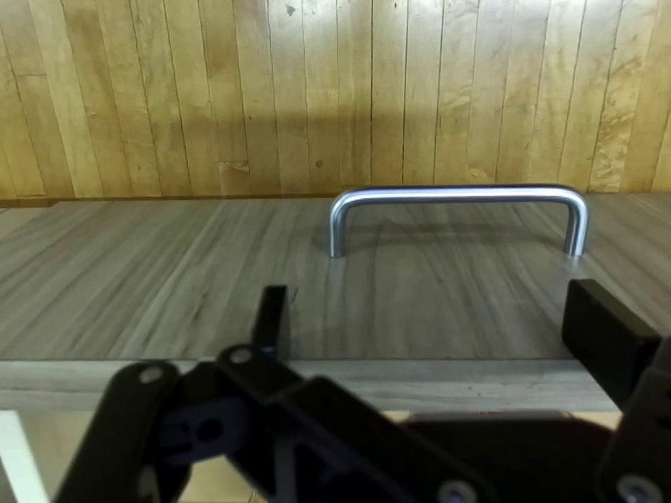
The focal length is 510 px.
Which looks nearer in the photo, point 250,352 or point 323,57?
point 250,352

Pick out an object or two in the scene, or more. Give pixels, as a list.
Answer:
- metal handle (458,193)

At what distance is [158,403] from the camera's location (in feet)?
0.33

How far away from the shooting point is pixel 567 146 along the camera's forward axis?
0.96 meters

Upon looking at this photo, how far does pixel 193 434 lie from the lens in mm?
114

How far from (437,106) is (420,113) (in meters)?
0.03

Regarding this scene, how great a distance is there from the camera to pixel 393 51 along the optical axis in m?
0.90

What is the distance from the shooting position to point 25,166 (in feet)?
3.20

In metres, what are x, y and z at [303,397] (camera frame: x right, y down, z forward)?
(-0.006, 0.027, 0.094)

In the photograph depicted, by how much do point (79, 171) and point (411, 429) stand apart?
103.2 cm

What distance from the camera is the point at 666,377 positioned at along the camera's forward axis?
101mm

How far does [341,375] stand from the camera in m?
0.17

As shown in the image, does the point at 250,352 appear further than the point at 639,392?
Yes

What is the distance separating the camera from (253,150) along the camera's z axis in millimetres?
962

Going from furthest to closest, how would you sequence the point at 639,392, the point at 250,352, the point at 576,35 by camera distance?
the point at 576,35, the point at 250,352, the point at 639,392

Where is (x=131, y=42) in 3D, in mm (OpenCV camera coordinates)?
(-362, -370, 903)

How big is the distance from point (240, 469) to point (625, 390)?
3.80 inches

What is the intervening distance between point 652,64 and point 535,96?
202mm
